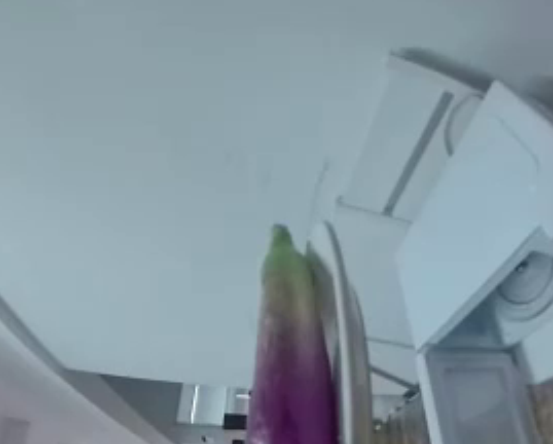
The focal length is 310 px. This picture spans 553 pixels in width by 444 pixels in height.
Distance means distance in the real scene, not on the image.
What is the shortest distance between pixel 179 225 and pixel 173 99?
31.8cm

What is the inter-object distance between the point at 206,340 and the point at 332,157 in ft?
2.981

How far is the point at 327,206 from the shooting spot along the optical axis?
2.413 ft

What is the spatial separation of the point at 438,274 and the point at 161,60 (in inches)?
24.72

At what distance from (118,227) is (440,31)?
84.4cm

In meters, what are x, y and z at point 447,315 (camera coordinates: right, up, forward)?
(0.279, -0.147, 0.441)

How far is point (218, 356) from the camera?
1300mm

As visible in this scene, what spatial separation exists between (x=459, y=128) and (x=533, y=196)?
26.7 centimetres

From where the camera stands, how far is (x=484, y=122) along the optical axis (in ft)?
1.427

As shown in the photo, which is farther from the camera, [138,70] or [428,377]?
[138,70]

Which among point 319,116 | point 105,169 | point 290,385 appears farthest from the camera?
point 105,169

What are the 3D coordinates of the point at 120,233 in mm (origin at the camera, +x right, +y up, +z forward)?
(-425, -17, 851)

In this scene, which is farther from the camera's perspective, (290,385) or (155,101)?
(155,101)

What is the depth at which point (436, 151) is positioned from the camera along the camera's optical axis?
571 millimetres

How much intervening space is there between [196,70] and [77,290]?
2.874 feet

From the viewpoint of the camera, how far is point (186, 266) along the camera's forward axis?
919mm

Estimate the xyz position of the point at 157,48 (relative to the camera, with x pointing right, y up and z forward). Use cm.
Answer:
(-21.8, 31.1, 55.2)

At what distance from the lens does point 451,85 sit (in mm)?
482

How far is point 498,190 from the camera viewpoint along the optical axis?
0.374m

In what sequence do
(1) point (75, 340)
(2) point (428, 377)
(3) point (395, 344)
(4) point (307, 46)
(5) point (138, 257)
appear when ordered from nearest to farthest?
(2) point (428, 377)
(4) point (307, 46)
(5) point (138, 257)
(3) point (395, 344)
(1) point (75, 340)

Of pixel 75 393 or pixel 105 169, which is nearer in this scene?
pixel 105 169

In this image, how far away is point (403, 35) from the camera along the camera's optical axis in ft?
1.588

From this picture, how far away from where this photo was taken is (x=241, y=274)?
3.038ft
